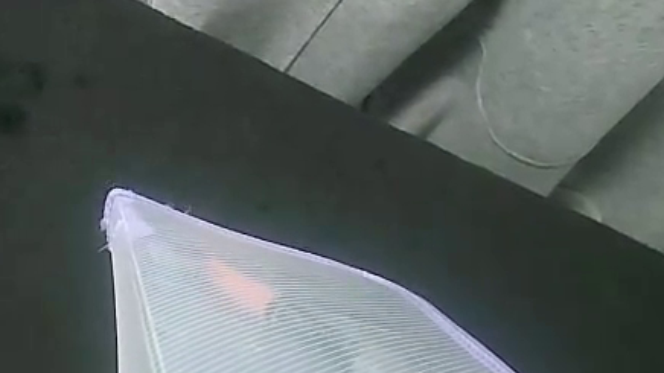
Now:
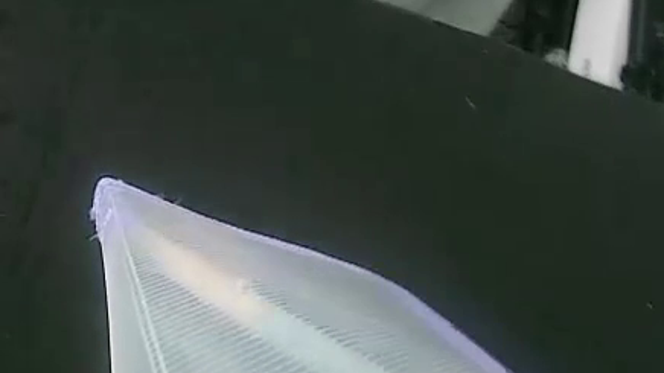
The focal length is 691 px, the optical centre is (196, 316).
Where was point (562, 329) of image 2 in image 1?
out of view
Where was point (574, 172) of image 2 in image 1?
out of view
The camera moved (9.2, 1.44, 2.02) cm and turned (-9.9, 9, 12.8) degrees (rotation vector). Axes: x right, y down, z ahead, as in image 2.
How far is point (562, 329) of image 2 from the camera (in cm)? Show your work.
In image 1: out of view, so can't triangulate
Depth by eye ≈ 35.4 cm
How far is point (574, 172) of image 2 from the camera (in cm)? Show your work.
In image 1: out of view, so can't triangulate
Depth by eye ≈ 37.0 cm
